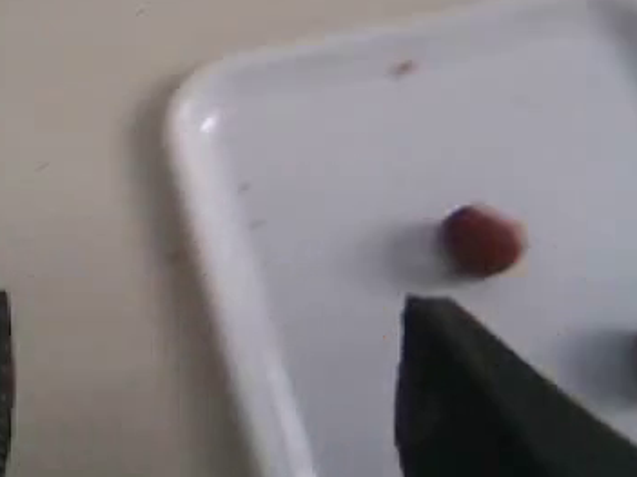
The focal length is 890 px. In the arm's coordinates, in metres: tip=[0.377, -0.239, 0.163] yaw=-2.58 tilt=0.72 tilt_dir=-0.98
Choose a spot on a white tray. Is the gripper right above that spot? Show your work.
White tray: at (565, 107)
Where the gripper would land: (223, 418)
Offset right in the picture ≈ 0.130 m
Offset up in the picture ≈ 0.113 m
Picture right, in the arm's axes = (cos(yaw), sin(yaw)) = (cos(-2.58), sin(-2.58)) = (-0.846, -0.533)
Picture up, in the arm's axes = (-sin(yaw), cos(yaw)) = (0.533, -0.846)
Move = offset right × picture right + offset up × picture up = 0.130 × (-0.846, -0.533) + 0.113 × (0.533, -0.846) = (-0.050, -0.165) m
New position = tip + move = (0.377, -0.239) + (-0.050, -0.165) = (0.327, -0.404) m
Distance to move = √((-0.050)² + (-0.165)²) = 0.172 m
Lined up (within 0.02 m)? 0.172 ≥ 0.02, so no
